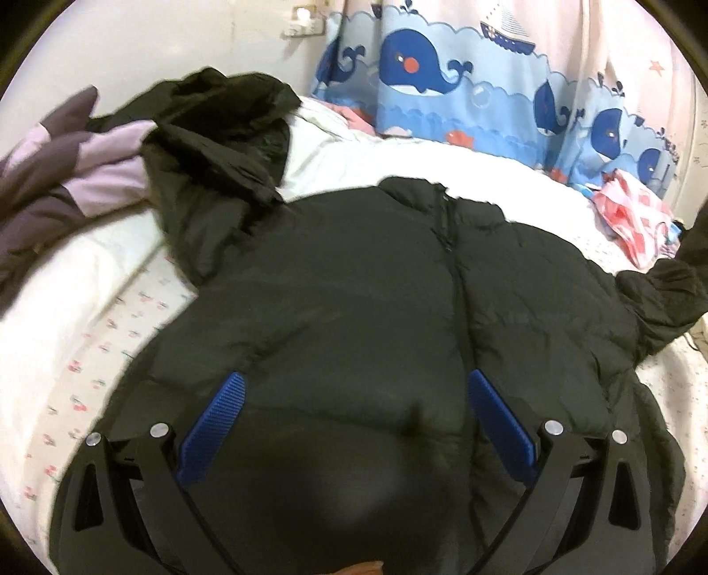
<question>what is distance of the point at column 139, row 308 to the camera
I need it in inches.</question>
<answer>9.2 inches, roughly.</answer>
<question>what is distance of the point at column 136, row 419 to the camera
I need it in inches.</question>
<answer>4.8 inches, roughly.</answer>
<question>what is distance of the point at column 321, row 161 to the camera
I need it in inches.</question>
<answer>22.5 inches, roughly.</answer>
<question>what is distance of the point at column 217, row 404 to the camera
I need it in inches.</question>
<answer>3.3 inches, roughly.</answer>
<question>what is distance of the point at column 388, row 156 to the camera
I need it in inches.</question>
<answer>23.2 inches, roughly.</answer>
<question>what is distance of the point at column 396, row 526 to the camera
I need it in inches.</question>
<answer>3.9 inches, roughly.</answer>
